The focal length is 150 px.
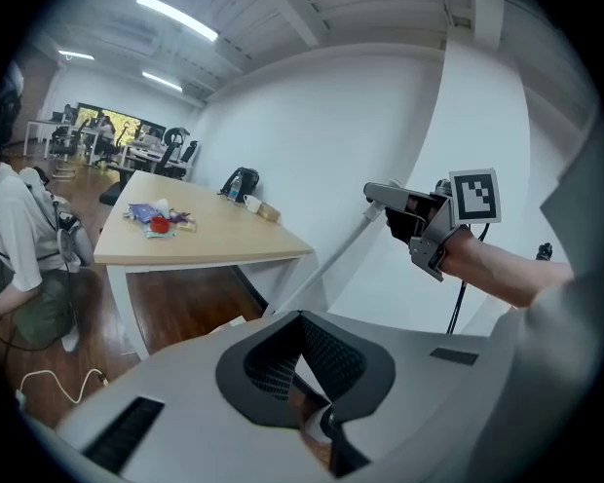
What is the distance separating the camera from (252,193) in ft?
4.480

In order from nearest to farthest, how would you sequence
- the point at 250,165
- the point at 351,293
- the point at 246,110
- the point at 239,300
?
the point at 351,293 < the point at 239,300 < the point at 250,165 < the point at 246,110

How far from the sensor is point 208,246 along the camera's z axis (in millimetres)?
454

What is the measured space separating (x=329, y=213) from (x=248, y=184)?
2.496 ft

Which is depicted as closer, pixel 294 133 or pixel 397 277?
pixel 397 277

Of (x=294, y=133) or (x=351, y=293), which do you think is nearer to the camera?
(x=351, y=293)

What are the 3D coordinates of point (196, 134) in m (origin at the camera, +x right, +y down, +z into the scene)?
(-2.843, -2.829, 2.848)

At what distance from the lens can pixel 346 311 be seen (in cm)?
62.9

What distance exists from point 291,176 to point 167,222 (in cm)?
94.2

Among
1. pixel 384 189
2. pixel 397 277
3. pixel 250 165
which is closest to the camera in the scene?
pixel 384 189

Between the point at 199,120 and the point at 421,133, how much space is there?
207.95 inches

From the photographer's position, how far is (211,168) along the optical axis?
77.55 inches

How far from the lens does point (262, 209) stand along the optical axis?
1.112 meters

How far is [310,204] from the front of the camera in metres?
1.026

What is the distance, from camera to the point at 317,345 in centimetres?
8.2

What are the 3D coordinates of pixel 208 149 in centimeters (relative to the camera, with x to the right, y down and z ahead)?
(-172.4, -168.7, 215.0)

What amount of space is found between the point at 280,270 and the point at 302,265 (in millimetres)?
219

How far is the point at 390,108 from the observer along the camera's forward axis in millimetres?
686

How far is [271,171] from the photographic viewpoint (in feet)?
4.065

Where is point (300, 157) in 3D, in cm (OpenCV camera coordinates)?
(-1.2, -67.8, 107.3)

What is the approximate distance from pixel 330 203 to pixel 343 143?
0.442 metres

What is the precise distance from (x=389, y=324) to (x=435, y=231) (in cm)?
56.9

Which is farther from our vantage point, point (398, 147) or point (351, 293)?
point (398, 147)
